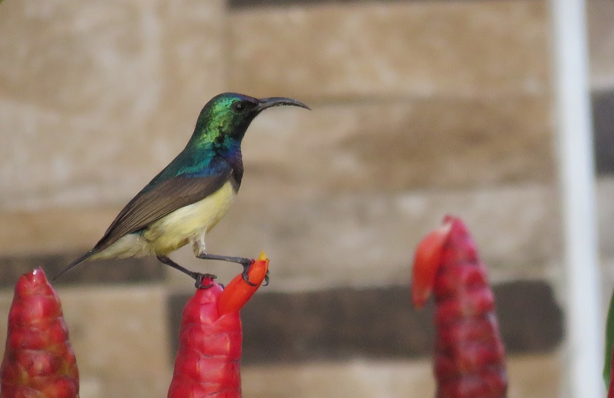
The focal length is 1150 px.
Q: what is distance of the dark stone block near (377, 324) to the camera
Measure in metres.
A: About 0.740 m.
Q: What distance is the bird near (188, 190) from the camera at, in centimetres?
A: About 38.7 cm.
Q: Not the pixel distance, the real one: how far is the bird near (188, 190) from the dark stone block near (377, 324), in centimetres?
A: About 37.3 cm.
